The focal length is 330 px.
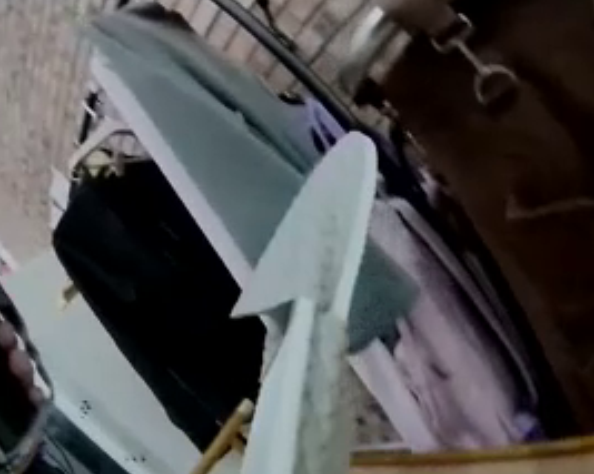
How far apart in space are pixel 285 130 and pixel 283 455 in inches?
18.93

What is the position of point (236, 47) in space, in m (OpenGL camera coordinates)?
(-0.129, 0.436, -0.767)

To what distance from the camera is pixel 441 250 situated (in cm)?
45.8

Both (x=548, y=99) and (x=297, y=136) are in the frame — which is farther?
(x=297, y=136)

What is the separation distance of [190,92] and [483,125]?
28.9 centimetres

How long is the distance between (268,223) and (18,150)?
5.687ft

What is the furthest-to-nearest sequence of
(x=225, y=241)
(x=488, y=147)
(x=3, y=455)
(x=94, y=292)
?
(x=94, y=292) → (x=225, y=241) → (x=488, y=147) → (x=3, y=455)

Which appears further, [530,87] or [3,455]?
[530,87]

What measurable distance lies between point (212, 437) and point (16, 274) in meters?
1.56

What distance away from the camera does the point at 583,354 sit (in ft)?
0.92

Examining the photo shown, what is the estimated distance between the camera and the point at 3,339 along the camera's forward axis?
143mm

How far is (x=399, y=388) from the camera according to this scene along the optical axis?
0.52 metres

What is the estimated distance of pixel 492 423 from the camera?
0.39 m

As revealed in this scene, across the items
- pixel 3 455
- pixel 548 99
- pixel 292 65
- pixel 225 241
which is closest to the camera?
pixel 3 455

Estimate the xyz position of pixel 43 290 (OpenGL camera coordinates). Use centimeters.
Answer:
(-130.5, -19.7, -148.2)

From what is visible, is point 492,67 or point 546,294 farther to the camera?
point 546,294

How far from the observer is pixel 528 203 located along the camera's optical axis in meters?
0.27

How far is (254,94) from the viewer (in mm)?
517

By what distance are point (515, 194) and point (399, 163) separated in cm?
23.6

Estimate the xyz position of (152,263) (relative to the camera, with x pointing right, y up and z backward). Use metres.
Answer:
(-0.295, -0.044, -0.661)

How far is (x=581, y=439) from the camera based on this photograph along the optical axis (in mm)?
231

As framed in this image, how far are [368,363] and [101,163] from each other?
25.08 inches

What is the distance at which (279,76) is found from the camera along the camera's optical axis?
75.7 cm
